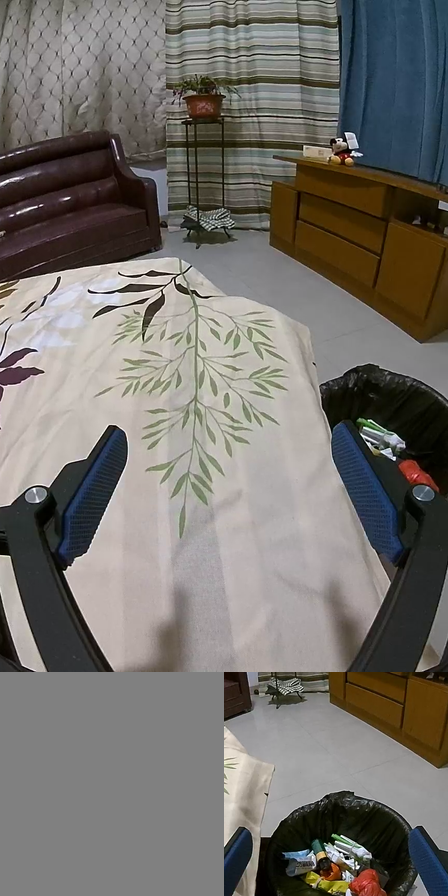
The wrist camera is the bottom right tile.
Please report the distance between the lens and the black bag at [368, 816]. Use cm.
About 42.2 cm from the camera.

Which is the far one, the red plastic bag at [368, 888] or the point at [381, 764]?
The point at [381, 764] is the farther one.

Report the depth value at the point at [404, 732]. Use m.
Somewhere near 1.478 m.

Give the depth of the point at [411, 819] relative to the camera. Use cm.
103.7 cm.

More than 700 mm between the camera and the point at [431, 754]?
Yes.

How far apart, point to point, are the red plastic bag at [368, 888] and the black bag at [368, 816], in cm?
roughly 13.9 cm

